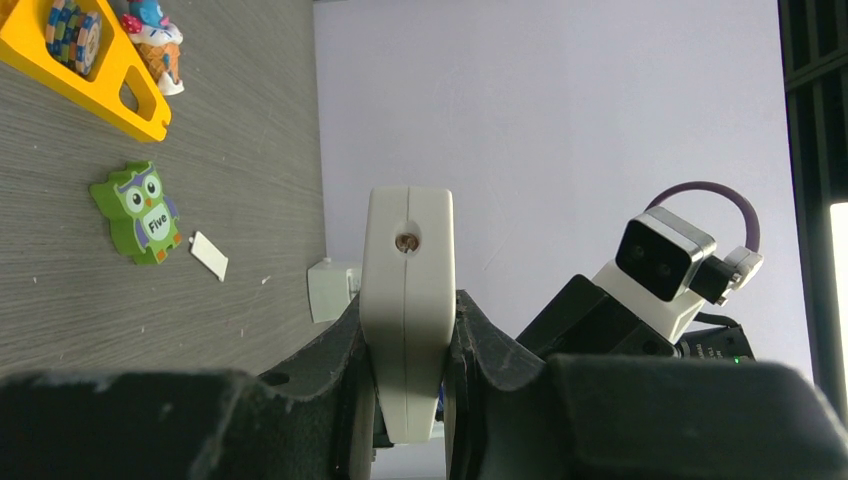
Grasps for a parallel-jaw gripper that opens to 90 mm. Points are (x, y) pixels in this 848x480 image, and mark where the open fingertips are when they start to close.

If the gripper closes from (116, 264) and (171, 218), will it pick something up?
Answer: Yes

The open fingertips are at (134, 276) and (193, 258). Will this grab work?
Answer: No

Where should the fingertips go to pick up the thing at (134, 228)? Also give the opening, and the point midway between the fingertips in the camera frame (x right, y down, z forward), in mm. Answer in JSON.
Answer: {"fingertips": [[117, 262], [138, 155]], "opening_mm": 86, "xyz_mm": [-219, -26, 317]}

